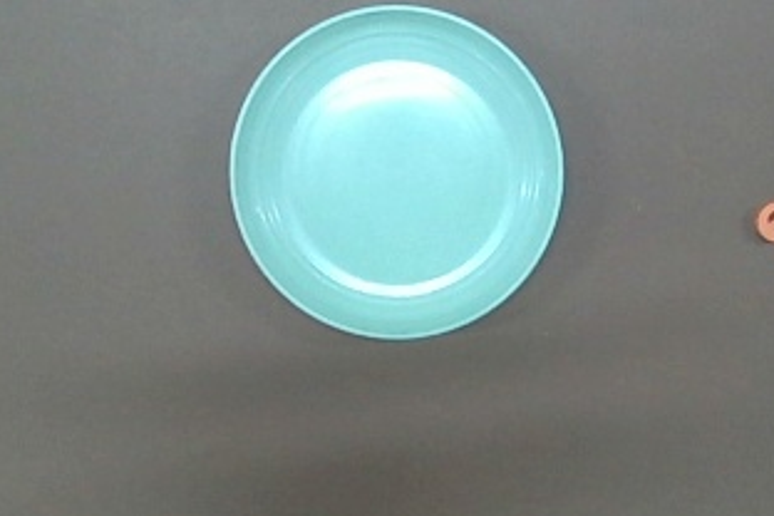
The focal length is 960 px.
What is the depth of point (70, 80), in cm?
58.2
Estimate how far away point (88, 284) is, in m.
0.598
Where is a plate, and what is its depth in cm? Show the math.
Location: (395, 137)
Edge pixels: (396, 6), (396, 338)
Size in the image = 338 - 6 = 332 px
Actual size ≈ 19.8 cm
Depth = focal length * actual size / size in the image = 960 * 19.8 / 332 = 57.3 cm
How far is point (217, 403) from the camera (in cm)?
61.0
